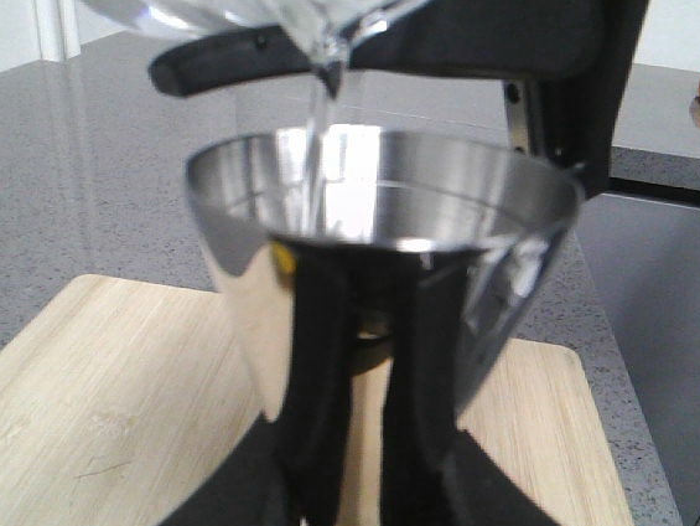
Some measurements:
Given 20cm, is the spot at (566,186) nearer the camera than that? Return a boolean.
True
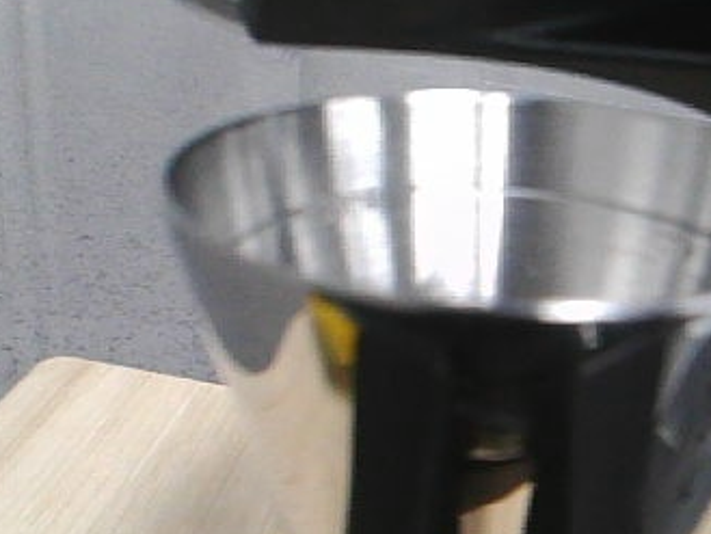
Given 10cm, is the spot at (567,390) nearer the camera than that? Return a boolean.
True
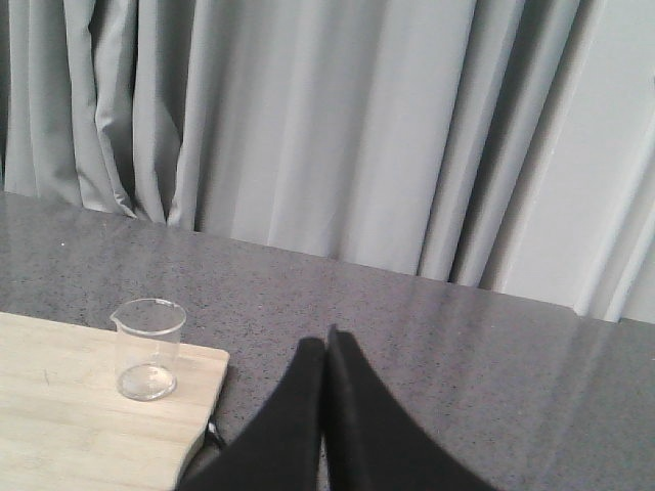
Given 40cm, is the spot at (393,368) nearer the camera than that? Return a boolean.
False
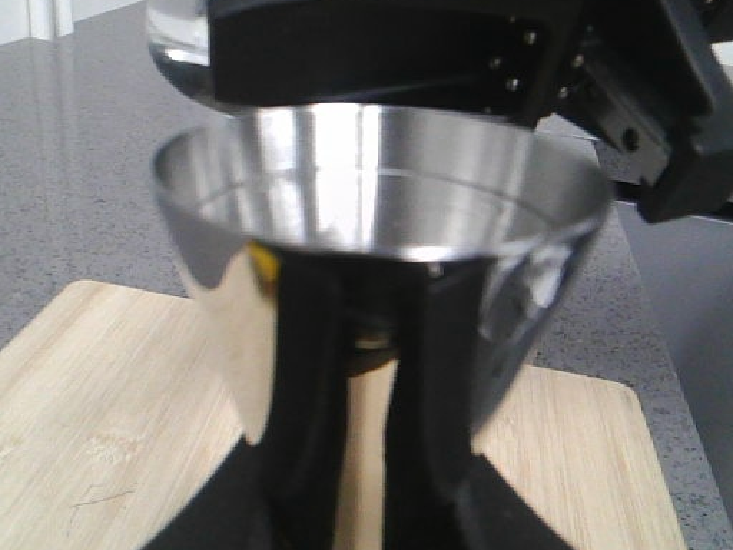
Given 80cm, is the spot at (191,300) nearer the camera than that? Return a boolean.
True
